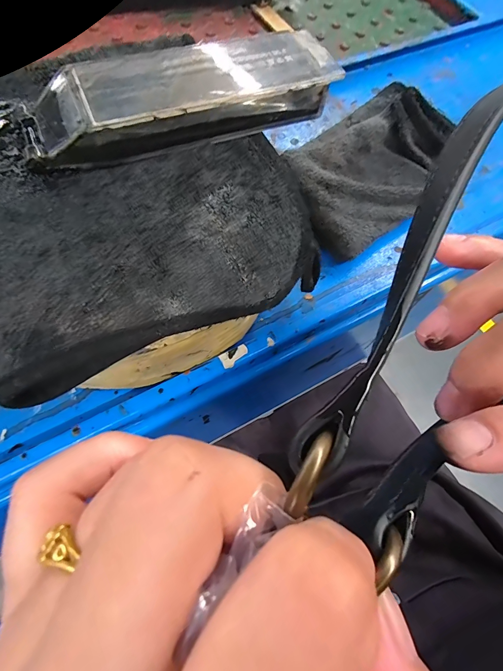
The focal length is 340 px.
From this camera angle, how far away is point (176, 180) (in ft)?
0.490

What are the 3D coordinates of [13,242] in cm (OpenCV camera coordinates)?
(-9.6, -3.7, 13.7)

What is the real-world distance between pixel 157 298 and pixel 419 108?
223 mm

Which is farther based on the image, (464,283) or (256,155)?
(256,155)

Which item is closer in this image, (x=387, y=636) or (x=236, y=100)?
(x=387, y=636)

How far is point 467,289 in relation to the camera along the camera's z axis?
0.343 feet

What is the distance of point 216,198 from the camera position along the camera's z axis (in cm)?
14.8

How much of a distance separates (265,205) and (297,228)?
0.017 meters

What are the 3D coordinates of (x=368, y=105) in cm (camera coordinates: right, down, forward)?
(8.7, -17.1, 25.4)

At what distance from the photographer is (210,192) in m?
0.149

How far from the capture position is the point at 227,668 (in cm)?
4.3

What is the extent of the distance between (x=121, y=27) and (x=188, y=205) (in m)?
0.348

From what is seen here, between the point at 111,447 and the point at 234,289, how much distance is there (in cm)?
7.8

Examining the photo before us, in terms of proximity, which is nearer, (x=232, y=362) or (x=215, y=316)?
(x=215, y=316)

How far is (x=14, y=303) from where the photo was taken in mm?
123

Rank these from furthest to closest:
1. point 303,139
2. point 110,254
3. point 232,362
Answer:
point 303,139 → point 232,362 → point 110,254

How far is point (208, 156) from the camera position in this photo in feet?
0.530

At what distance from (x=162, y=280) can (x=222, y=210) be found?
0.041 meters

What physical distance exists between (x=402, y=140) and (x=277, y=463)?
35.0 cm

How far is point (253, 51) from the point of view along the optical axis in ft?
0.552

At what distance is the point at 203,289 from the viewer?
0.134 meters

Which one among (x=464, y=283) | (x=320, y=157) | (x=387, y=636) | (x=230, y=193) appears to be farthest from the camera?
(x=320, y=157)

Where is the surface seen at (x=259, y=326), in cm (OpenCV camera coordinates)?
(0.5, -0.5, 19.8)
